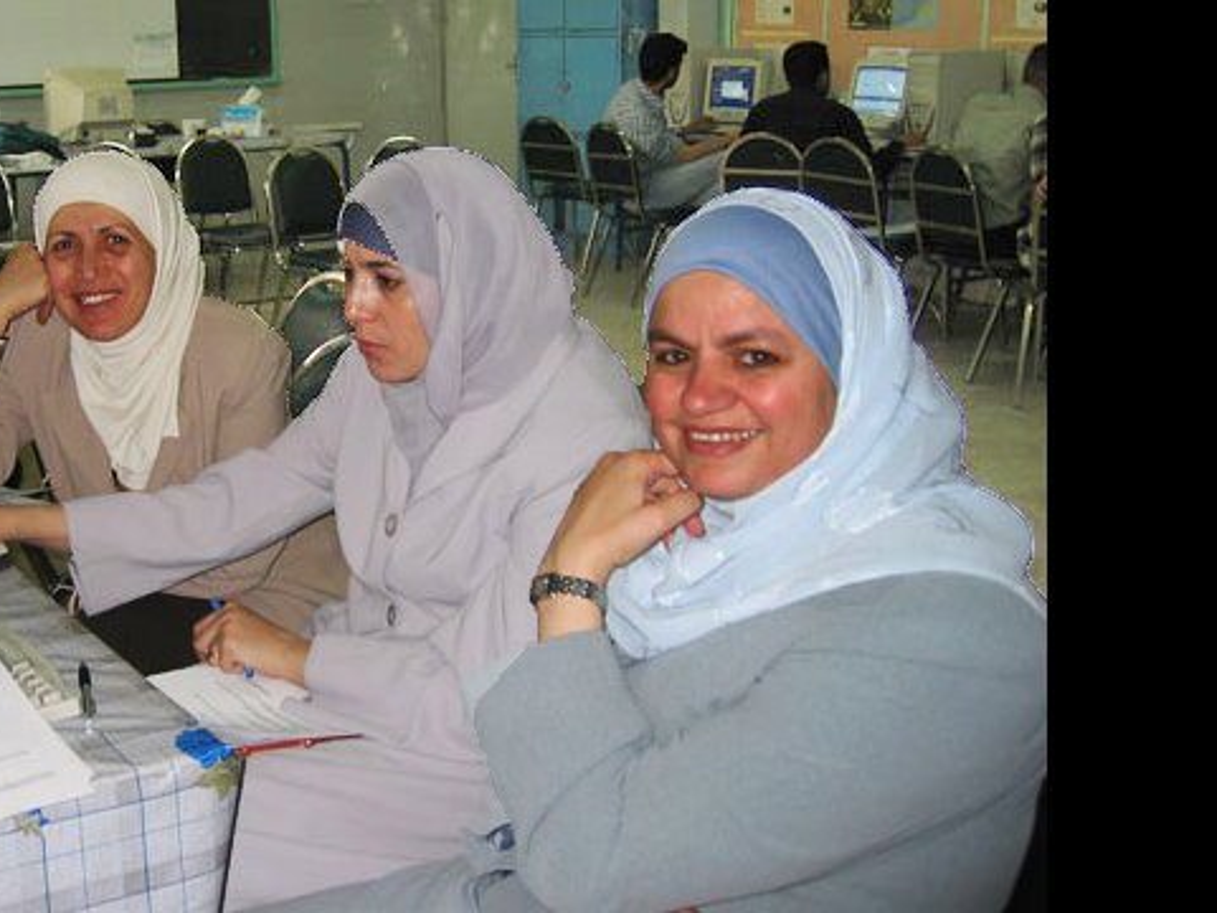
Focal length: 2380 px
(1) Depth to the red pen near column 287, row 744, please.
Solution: Around 2013 mm.
